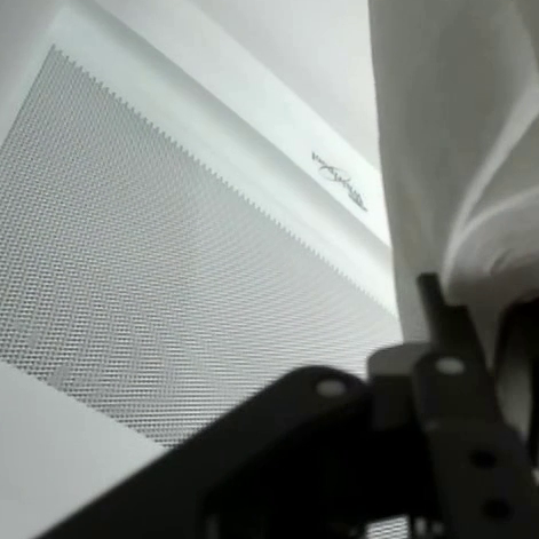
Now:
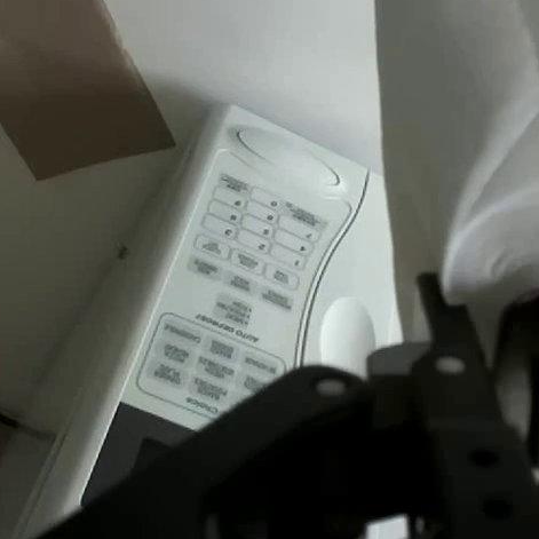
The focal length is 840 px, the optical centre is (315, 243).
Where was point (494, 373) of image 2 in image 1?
on the gripper
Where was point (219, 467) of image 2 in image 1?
on the gripper
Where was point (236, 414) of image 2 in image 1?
on the gripper
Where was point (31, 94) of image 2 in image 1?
out of view
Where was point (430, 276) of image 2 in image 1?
on the gripper
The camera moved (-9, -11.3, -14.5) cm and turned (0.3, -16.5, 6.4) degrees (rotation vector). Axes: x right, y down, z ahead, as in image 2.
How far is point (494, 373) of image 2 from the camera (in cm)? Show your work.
In image 1: it moves with the camera, so can't triangulate
Depth by eye ≈ 15.5 cm
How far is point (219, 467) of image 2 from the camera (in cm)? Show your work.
In image 1: it moves with the camera, so can't triangulate
Depth by eye ≈ 10.2 cm
